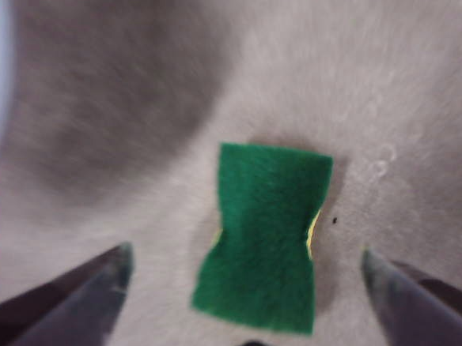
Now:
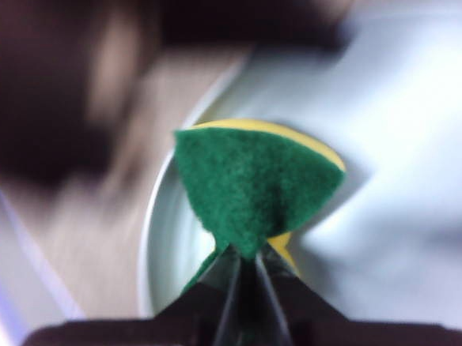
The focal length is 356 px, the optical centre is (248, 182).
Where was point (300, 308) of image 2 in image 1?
on the gripper
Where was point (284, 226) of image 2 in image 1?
moved
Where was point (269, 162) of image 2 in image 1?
moved
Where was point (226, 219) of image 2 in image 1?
moved
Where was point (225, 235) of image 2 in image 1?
moved
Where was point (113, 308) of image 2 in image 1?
out of view
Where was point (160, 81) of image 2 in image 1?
out of view
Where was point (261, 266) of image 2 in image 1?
on the gripper
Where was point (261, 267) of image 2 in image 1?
on the gripper
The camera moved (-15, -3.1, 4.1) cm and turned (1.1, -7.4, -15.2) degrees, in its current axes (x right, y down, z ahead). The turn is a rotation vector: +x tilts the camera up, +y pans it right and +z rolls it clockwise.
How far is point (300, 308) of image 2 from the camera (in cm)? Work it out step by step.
Match in image 1: it moves with the camera, so can't triangulate
Estimated depth ≈ 8.5 cm
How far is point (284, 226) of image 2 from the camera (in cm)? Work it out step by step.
Match in image 1: it moved, so can't triangulate
Estimated depth ≈ 15.1 cm
